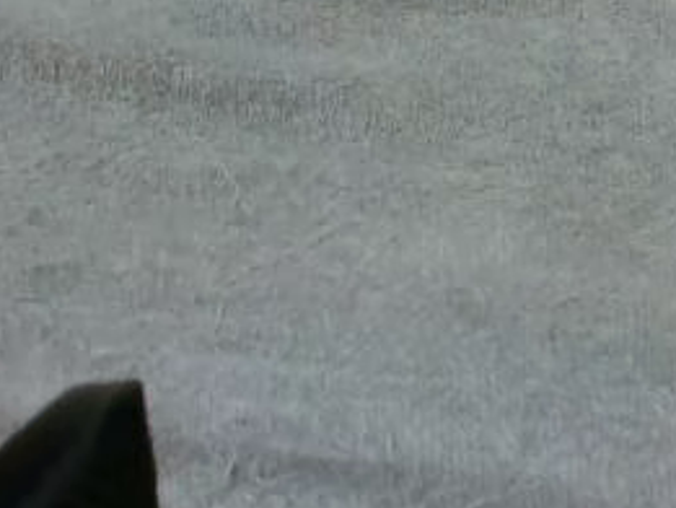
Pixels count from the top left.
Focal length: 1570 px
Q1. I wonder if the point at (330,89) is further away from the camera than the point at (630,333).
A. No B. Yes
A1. B

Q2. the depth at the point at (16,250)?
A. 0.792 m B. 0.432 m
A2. B

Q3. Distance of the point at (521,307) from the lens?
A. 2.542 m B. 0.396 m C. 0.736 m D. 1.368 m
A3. B

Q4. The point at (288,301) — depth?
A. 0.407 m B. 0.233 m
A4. A

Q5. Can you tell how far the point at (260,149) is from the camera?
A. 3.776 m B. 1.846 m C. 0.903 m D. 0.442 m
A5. D

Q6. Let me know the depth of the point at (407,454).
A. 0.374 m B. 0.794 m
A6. A

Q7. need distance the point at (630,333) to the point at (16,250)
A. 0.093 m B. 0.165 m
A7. B

